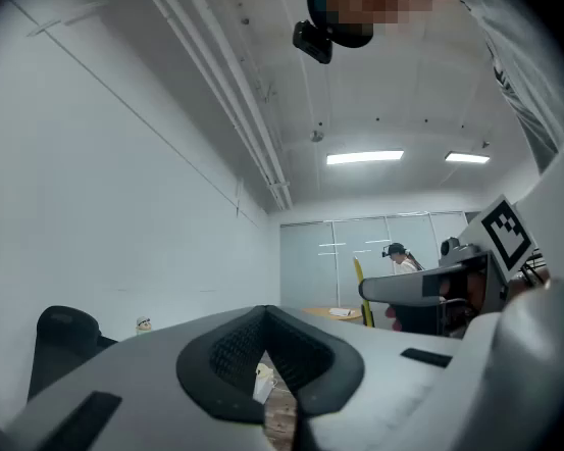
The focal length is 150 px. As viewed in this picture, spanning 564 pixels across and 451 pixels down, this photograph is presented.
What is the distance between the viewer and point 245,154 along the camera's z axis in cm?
244.8

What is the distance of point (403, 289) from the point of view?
4.75 inches

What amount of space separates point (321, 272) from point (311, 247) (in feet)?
1.693

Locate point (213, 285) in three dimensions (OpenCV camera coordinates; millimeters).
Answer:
(-665, 589, 1353)

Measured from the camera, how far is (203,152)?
1384 mm

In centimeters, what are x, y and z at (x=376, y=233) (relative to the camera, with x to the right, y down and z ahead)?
(180.9, 13.1, 273.2)

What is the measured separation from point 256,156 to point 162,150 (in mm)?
1219

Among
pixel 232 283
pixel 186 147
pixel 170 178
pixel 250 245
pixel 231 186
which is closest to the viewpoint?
pixel 170 178

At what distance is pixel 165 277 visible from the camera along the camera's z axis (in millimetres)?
845

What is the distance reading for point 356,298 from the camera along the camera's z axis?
7.862 ft

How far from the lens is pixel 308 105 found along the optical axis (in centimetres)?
216.7

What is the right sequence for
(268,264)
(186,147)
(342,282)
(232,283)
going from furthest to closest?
(268,264) → (342,282) → (232,283) → (186,147)

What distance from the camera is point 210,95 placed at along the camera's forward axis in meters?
1.485

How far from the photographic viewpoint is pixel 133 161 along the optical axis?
65.0cm

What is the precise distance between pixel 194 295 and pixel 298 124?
294.8cm

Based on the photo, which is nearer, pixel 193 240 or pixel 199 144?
pixel 193 240

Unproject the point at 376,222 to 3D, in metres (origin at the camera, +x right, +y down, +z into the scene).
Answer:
(1.848, -0.062, 2.799)

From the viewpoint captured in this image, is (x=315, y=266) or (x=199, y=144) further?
(x=315, y=266)

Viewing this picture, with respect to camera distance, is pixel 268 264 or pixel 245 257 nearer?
pixel 245 257

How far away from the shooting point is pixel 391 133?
240.3 cm

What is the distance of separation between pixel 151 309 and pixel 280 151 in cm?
247.9

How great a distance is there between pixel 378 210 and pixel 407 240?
79.1 cm

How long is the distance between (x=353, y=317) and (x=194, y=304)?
67.70 inches
